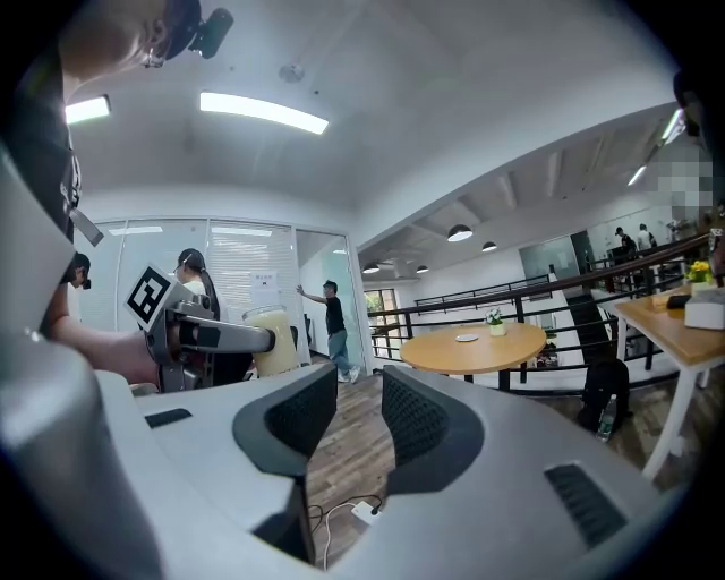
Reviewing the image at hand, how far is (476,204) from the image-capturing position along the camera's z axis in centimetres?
472.9

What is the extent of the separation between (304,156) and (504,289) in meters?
7.957

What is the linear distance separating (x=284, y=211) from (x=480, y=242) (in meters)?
7.386

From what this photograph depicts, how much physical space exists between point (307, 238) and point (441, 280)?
7.286m

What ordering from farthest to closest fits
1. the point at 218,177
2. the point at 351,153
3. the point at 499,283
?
the point at 499,283 → the point at 351,153 → the point at 218,177

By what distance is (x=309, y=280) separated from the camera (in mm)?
2771

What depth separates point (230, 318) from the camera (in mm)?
1665

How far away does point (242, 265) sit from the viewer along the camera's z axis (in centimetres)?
187.5

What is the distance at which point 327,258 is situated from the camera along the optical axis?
3.099 metres

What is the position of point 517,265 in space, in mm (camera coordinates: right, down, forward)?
(6176, -799, 5367)

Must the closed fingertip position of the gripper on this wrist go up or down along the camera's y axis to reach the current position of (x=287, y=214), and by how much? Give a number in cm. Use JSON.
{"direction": "up", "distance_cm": 112.9}

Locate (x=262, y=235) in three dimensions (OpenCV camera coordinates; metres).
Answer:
(-1.334, -0.689, 2.089)

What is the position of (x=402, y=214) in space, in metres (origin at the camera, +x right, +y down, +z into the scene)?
(0.586, -0.997, 2.261)

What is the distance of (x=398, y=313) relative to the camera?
97.56 inches

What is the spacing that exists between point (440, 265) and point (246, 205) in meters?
7.837

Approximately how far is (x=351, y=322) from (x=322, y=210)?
1983 millimetres

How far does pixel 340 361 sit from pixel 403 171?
10.013 feet

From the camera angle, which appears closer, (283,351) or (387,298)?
(283,351)

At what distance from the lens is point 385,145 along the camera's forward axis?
234.0cm

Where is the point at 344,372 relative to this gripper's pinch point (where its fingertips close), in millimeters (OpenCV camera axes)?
(-244, 1317, 2435)

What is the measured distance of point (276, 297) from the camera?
6.732 ft

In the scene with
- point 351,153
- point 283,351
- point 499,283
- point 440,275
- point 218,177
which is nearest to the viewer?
point 283,351

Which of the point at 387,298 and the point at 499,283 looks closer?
the point at 499,283

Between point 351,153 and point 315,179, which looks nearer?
point 351,153

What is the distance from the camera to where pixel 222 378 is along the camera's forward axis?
0.596 ft

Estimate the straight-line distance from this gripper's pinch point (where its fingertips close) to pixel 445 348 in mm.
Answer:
1128

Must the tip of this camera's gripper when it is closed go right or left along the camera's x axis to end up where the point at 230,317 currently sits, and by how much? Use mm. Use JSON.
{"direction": "left", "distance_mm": 1480}
